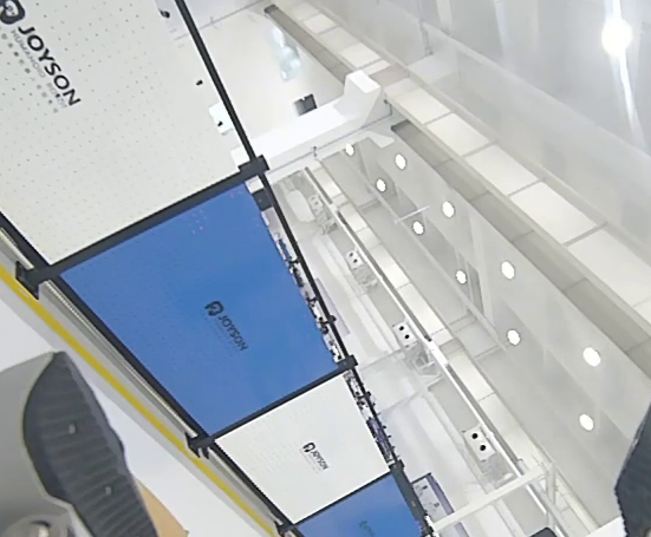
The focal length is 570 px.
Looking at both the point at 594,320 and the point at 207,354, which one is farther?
the point at 594,320

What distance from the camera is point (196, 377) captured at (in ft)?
11.055

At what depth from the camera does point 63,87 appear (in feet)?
7.535

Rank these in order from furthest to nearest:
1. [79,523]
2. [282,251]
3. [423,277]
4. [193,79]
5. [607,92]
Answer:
[423,277] → [607,92] → [282,251] → [193,79] → [79,523]

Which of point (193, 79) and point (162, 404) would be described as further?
point (162, 404)

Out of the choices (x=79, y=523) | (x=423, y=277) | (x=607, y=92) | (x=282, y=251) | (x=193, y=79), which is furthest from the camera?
(x=423, y=277)

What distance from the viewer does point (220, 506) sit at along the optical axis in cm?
349.2

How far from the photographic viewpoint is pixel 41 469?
8.5cm

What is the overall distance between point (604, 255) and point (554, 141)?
1.407m

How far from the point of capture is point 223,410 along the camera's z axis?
3.569 m

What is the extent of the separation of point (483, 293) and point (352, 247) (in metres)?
1.974

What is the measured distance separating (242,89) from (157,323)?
21.517 ft

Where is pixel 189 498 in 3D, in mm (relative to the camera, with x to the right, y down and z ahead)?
(-781, 1308, 3096)

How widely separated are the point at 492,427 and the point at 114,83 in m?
6.339

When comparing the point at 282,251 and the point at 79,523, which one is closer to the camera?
the point at 79,523

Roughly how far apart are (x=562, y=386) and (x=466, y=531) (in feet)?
7.459

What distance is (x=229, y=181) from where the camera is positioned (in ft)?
9.025

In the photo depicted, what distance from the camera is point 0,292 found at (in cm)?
238.7

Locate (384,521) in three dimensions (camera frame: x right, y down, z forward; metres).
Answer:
(0.534, 2.283, 4.803)

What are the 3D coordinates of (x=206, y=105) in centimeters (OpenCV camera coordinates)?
(-50.3, -68.3, 257.3)

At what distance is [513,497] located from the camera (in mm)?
6858

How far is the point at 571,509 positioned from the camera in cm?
644.3

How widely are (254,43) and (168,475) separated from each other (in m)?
7.633
